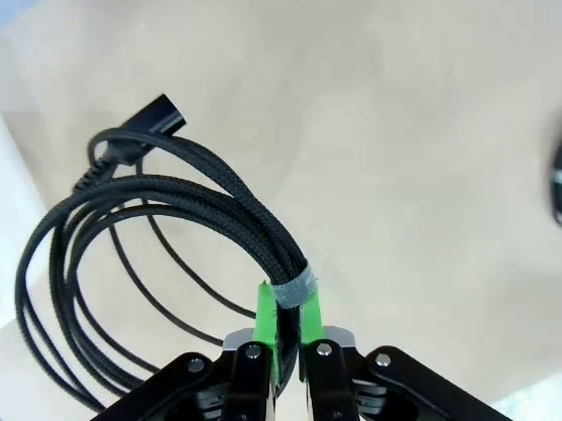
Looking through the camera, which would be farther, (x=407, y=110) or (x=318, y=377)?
(x=407, y=110)

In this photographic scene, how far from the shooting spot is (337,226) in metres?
0.314

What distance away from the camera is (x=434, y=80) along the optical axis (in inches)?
10.82

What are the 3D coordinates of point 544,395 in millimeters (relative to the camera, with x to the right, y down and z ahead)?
(522, 368, 523)

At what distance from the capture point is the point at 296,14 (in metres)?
0.262

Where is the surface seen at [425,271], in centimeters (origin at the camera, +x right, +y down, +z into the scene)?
(13.7, 5.7, 32.6)

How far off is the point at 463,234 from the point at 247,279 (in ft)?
0.678

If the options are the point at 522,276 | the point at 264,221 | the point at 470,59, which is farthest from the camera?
the point at 522,276

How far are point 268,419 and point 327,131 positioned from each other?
0.241 metres

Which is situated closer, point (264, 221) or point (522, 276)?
point (264, 221)

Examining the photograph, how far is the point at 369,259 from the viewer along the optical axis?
12.70 inches

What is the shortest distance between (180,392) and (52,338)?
378 mm

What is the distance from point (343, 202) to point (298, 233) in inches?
1.87

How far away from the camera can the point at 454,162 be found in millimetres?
295

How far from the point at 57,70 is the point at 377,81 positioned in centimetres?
28.4

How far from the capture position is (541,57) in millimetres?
262

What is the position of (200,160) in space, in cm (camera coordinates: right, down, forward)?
(-2.9, -1.8, 12.8)

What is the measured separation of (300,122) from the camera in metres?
0.288

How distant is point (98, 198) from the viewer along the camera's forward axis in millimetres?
131

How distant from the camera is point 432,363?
0.360 meters

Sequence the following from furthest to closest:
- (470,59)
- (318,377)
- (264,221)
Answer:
(470,59), (264,221), (318,377)

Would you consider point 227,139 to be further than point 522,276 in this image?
No

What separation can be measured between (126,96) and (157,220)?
0.113m
